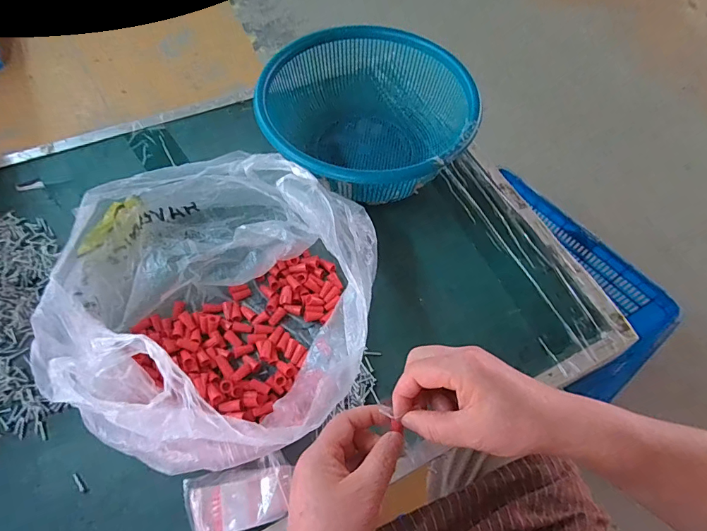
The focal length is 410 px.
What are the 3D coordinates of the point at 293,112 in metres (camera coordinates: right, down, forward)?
(-0.088, -0.223, 0.603)

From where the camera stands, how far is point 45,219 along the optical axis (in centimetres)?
54.6

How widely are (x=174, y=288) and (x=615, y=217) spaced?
1751 millimetres

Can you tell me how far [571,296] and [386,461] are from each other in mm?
354

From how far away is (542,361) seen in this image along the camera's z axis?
484 millimetres

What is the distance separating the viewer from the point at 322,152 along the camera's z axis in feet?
2.043

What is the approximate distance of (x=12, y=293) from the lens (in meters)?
0.481

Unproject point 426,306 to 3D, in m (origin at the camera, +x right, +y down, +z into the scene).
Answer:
(0.089, 0.050, 0.506)

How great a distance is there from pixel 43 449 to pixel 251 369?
0.698 ft

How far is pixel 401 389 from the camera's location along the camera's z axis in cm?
32.0

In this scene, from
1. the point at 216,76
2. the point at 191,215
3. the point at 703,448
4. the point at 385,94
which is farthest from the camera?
the point at 216,76

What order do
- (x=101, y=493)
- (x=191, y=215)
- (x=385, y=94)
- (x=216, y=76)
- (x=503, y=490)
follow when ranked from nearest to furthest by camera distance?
(x=101, y=493) < (x=503, y=490) < (x=191, y=215) < (x=385, y=94) < (x=216, y=76)

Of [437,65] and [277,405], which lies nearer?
[277,405]

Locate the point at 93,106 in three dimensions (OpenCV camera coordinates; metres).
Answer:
(-1.111, -0.677, 1.766)

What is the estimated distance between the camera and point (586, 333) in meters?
0.503

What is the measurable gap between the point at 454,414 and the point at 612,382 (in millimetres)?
816

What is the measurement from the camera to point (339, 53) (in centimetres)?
60.1

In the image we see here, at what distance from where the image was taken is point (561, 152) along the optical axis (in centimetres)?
195.0

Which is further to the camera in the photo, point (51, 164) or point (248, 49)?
point (248, 49)

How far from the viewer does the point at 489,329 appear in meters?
0.498

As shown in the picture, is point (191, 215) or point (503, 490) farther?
point (191, 215)

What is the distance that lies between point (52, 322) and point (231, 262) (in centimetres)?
17.5
